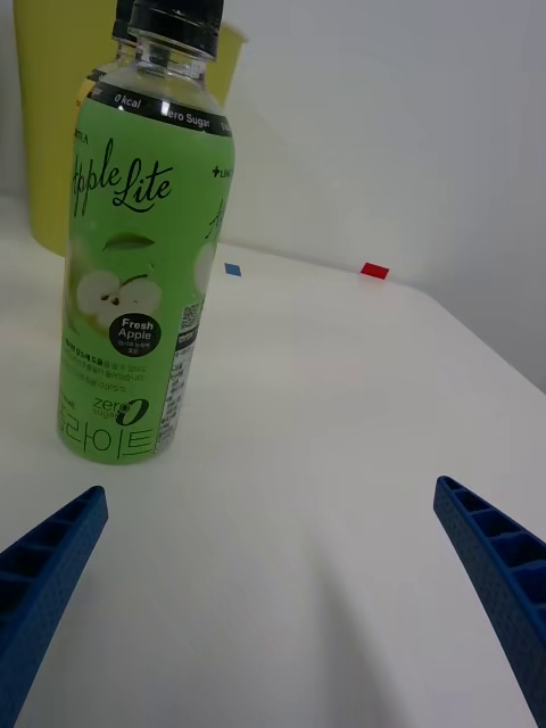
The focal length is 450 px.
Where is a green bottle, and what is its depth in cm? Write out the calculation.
Pixel: (142, 263)
Endpoints: (70, 225), (218, 236)
Apparent size = √((218 - 70)² + (236 - 225)²) = 148 px
Physical size ≈ 6.0 cm
Distance = focal length · physical size / apparent size = 450 · 6.0 / 148 = 18.2 cm
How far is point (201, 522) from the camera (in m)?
0.217
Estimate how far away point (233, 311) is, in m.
0.439
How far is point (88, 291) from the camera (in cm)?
18.2
